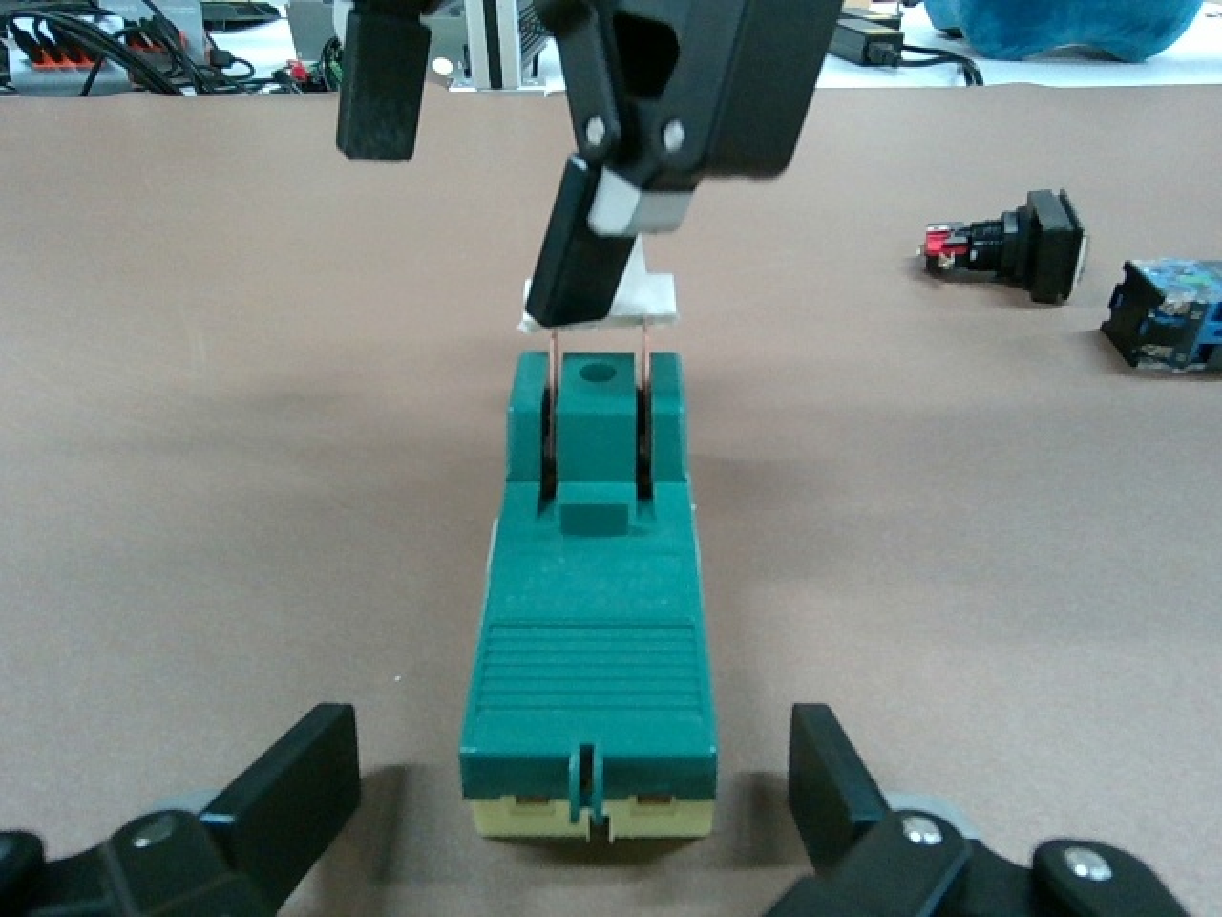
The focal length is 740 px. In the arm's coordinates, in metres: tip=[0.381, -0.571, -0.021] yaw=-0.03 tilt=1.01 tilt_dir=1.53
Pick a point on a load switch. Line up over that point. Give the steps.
Load switch: at (587, 631)
Where the gripper would land: (570, 746)
Gap right in the image: about 0.005 m
Gap up in the image: about -0.002 m
Image right, in the arm's axes = (cos(yaw), sin(yaw)) = (cos(-0.03), sin(-0.03)) = (1.000, -0.030)
Image up, in the arm's axes = (-sin(yaw), cos(yaw)) = (0.030, 1.000)
Move = gap right * image right + gap up * image up = 0.005 * (1.000, -0.030) + (-0.002) * (0.030, 1.000) = (0.005, -0.002) m
Goal = tip + move = (0.381, -0.571) + (0.005, -0.002) = (0.386, -0.573) m
Length of the move = sqrt(0.005^2 + (-0.002)^2) = 0.005 m
Lined up already (within 0.02 m)? 0.005 < 0.02, so yes
